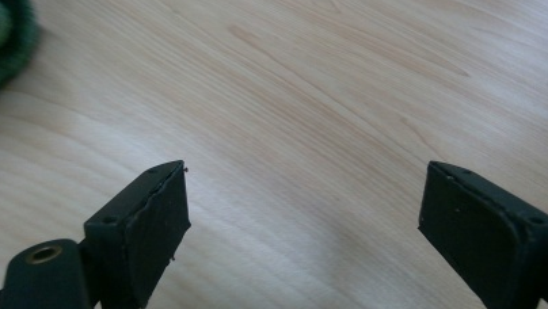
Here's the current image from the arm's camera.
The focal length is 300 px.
Camera-to-cloth seen at (8,41) range? In inches, please. Use a full sentence.
The camera's distance to the cloth seen at (8,41) comes out to 6.2 in.
Camera distance of pixel (69,33)? In inches, please. Tell me briefly.
In camera coordinates, pixel (69,33) has a depth of 6.7 in.
Along the viewing direction, how far away is pixel (242,255)? In inches, please. Tell me briefly.
Pixel (242,255) appears at a camera distance of 5.0 in.
camera to pixel (122,168) distance pls
In inches, please. Tell me briefly.
The camera is separated from pixel (122,168) by 5.4 in.
